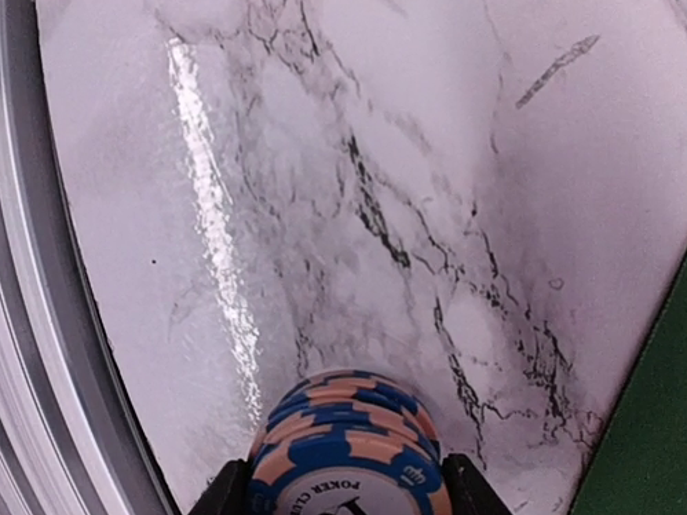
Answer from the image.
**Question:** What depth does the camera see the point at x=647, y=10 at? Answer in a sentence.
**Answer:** From the viewpoint of this photo, the point at x=647, y=10 is 89 mm away.

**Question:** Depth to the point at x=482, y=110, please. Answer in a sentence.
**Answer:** The estimated depth of the point at x=482, y=110 from the camera is 96 mm.

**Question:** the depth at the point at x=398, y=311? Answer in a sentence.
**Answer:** From the look of it, the point at x=398, y=311 is 104 mm from the camera.

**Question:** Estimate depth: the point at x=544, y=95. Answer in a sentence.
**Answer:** Measured from the camera, the point at x=544, y=95 is 95 mm away.

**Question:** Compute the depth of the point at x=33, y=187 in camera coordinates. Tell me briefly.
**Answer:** The point at x=33, y=187 sits 106 mm from the camera.

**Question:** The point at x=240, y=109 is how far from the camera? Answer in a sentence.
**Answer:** The image puts the point at x=240, y=109 at a depth of 99 mm.

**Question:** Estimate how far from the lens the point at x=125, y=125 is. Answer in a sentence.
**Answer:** The image puts the point at x=125, y=125 at a depth of 100 mm.

